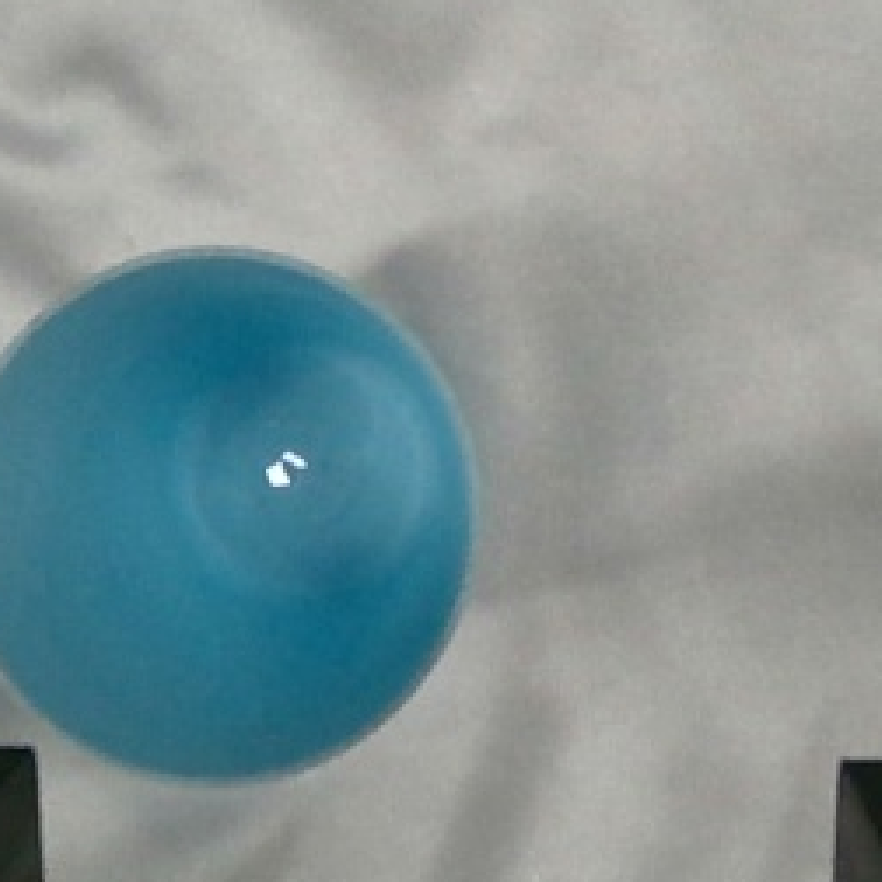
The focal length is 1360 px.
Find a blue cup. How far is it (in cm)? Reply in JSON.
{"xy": [215, 491], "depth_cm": 27.4}
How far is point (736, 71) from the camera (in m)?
0.279
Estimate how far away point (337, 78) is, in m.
0.279
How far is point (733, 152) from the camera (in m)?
0.278
